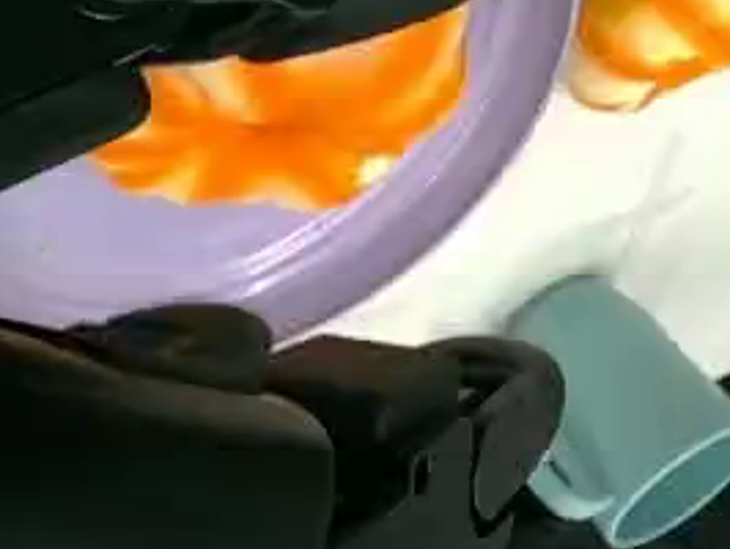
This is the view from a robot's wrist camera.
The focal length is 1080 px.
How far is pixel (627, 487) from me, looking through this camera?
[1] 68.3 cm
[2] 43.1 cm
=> [2]
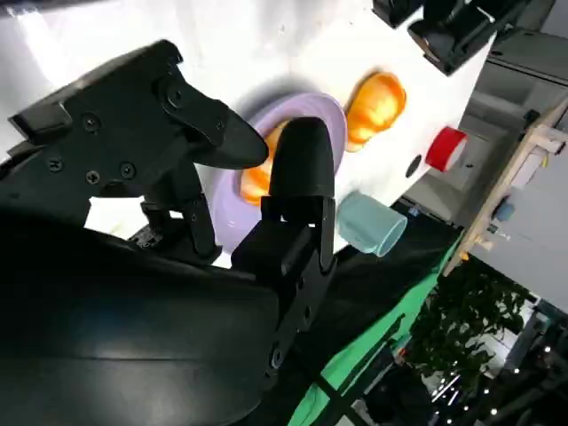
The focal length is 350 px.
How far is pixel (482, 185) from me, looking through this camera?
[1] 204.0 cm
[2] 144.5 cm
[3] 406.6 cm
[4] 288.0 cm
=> [1]
